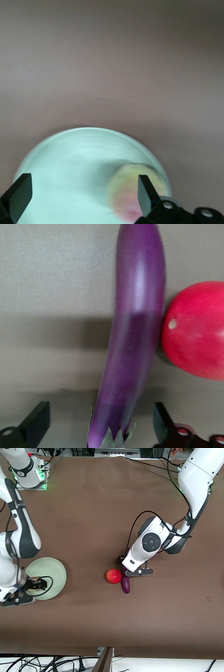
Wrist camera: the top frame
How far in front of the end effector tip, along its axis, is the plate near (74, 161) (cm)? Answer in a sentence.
The forward offset of the plate near (74, 161) from the gripper's fingertips along the gripper's pointing direction is 11.0 centimeters.

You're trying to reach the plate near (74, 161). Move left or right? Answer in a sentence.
Relative to the end effector, the plate near (74, 161) falls on the left.

